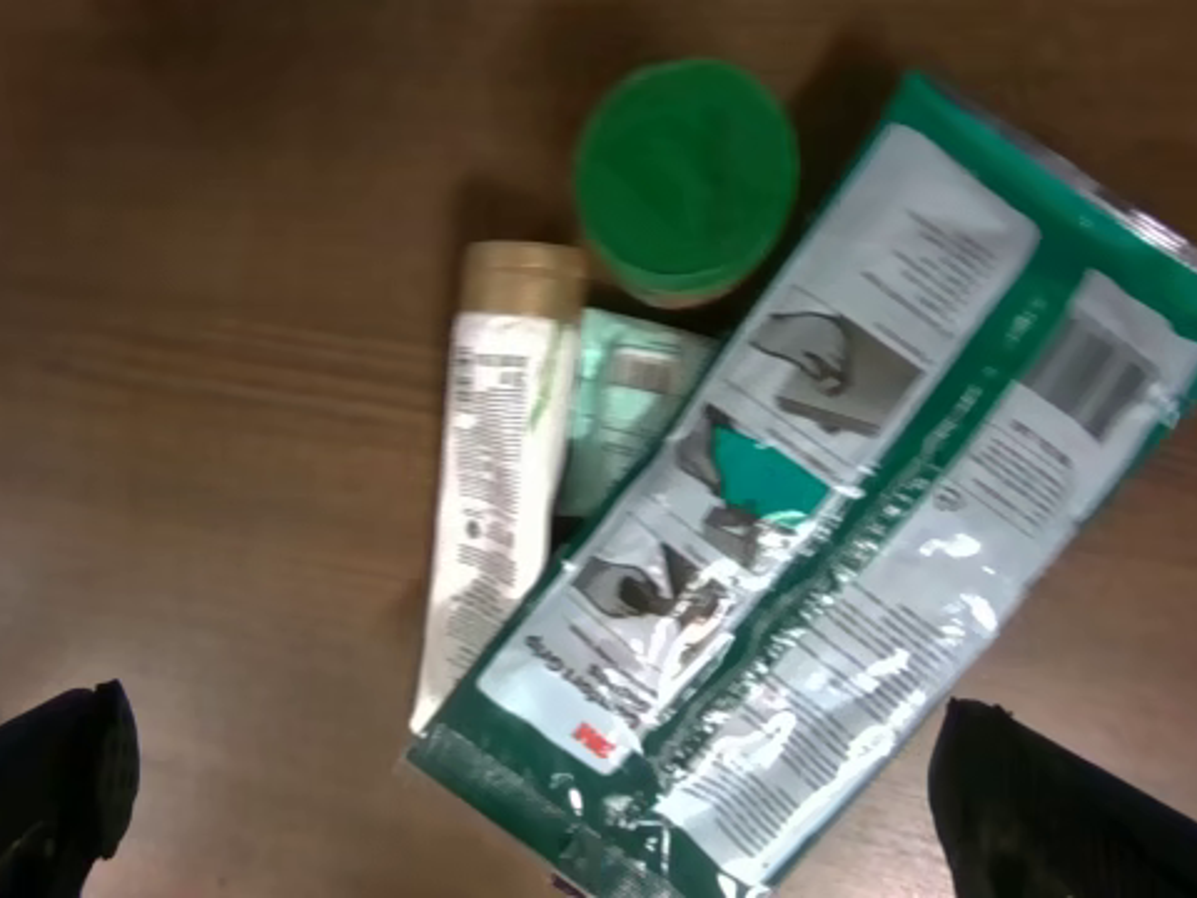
Question: Is the barcode at column 1088, row 375's width bigger than 1 cm?
[A] Yes [B] No
Answer: A

Question: Looking at the green-lidded jar, how wide is it?
[A] 12.4 cm [B] 3.8 cm [C] 6.8 cm [D] 22.4 cm
Answer: C

Question: What's the 3D distance the barcode at column 1088, row 375 to the green-lidded jar at column 689, row 145?
[A] 15.3 cm [B] 29.6 cm [C] 7.9 cm
Answer: A

